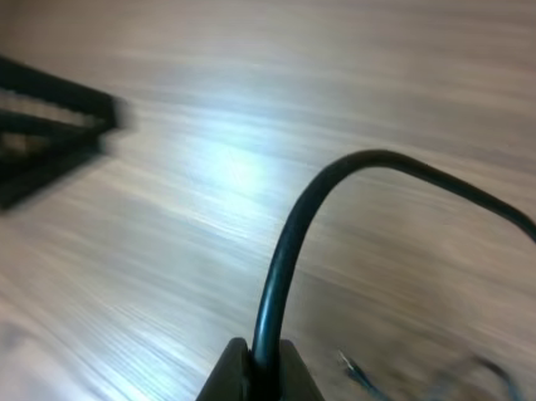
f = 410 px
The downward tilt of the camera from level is 65 degrees.
